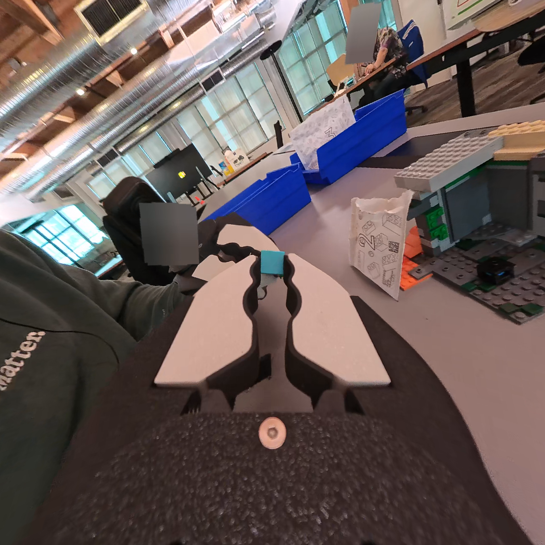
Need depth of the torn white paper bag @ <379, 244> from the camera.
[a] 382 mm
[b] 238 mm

[b] 238 mm

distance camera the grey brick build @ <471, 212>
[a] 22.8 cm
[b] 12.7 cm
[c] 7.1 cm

[a] 22.8 cm

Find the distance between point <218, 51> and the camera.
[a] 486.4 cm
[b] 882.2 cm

[a] 486.4 cm

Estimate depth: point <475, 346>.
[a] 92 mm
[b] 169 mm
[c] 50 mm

[b] 169 mm

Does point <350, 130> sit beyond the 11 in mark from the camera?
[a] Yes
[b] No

[a] Yes

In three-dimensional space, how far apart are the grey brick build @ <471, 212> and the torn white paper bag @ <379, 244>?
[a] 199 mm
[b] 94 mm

[b] 94 mm

